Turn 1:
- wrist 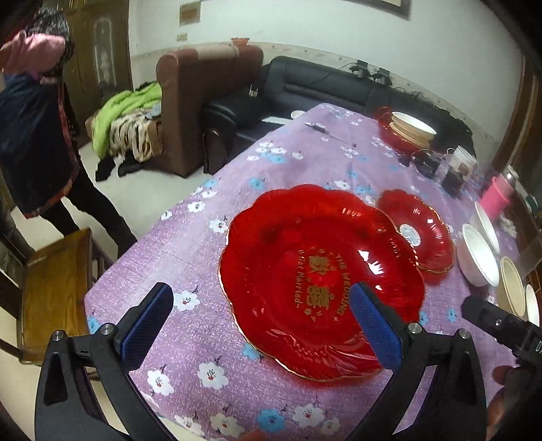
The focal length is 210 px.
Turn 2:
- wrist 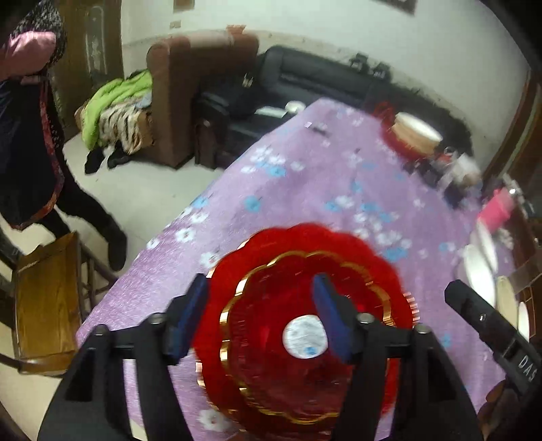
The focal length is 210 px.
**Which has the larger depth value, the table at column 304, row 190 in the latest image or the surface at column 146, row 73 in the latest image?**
the surface at column 146, row 73 in the latest image

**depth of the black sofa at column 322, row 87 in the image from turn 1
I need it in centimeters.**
122.7 cm

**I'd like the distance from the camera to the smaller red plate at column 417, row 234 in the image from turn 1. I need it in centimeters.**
26.4 cm

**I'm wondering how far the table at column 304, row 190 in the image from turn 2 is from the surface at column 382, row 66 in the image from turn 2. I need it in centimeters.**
153.7 cm

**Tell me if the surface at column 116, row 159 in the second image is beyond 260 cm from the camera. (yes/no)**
no

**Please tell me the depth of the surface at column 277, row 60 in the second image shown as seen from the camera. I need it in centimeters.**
118.4 cm

